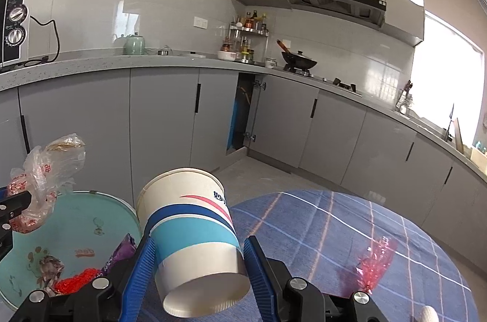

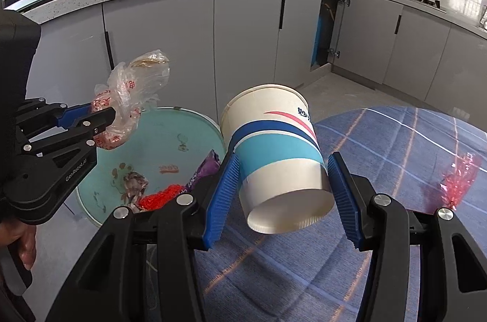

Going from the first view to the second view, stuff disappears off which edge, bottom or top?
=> top
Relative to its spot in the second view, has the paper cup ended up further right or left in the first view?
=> left
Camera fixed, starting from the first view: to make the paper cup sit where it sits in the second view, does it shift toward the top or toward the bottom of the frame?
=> toward the top
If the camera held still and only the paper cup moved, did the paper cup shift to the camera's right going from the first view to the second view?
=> yes
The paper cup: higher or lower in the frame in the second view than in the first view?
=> higher
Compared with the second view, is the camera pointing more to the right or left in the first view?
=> right
